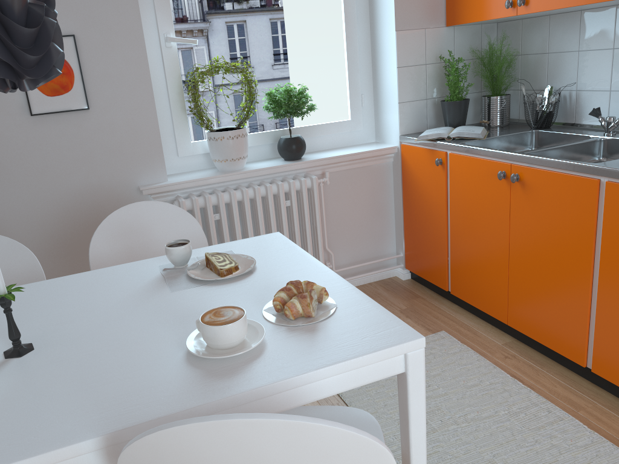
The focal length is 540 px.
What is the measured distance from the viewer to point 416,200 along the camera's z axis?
9.65 ft

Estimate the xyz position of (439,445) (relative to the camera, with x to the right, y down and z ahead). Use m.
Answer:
(0.50, 0.75, 1.83)

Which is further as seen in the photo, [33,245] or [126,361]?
[33,245]

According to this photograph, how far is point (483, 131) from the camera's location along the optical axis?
8.84 ft

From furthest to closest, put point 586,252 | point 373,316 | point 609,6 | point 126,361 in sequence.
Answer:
point 609,6, point 586,252, point 373,316, point 126,361

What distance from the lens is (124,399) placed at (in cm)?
93

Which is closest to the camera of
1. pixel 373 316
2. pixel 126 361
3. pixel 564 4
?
pixel 126 361

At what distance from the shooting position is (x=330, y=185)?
2992 millimetres

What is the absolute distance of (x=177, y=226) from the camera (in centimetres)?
202

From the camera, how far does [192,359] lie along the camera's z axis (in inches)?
41.0

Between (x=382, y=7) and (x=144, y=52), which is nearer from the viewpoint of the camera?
(x=144, y=52)

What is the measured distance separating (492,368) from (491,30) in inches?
74.8

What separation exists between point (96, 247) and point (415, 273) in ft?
6.15

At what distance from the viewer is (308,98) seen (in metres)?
3.00

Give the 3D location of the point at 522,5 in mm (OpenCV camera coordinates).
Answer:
(1029, -990, 2405)

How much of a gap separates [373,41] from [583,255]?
1686mm

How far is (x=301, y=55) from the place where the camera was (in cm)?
293

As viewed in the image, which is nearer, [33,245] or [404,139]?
[33,245]

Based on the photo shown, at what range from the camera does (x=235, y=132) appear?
266 cm

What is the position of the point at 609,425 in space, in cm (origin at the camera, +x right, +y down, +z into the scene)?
(110, 69, 186)

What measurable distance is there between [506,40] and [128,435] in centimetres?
294

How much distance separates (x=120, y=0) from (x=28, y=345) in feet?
5.83

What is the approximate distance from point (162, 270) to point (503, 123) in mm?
2188
